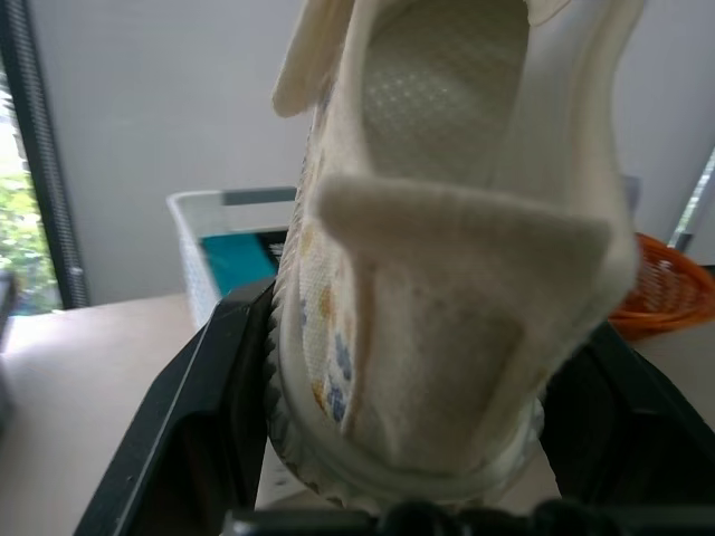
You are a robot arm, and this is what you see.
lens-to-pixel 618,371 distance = 6.5 cm.
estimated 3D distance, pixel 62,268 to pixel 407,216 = 70.9 cm.
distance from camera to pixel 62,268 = 62.5 cm.
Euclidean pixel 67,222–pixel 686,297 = 76.2 cm.
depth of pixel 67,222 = 61.0 cm.
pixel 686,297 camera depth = 44.5 cm.
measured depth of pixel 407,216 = 6.1 cm.
